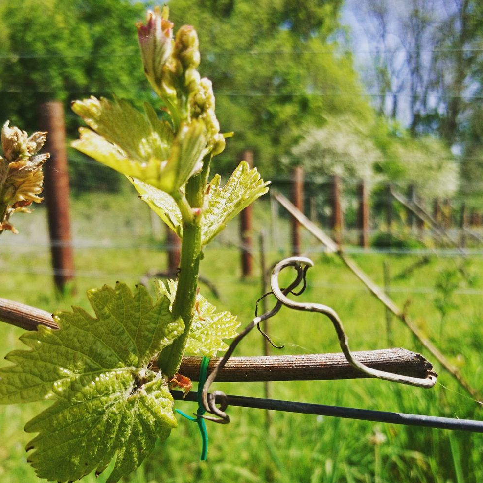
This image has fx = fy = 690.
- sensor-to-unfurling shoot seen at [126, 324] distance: 8.8 inches
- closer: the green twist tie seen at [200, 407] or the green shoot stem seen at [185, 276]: the green shoot stem
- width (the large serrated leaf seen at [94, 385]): 2.7 inches
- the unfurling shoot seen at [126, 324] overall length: 5.7 inches
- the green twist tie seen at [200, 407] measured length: 1.5 inches
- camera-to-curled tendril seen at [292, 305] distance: 8.9 inches
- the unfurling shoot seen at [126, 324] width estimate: 3.1 inches
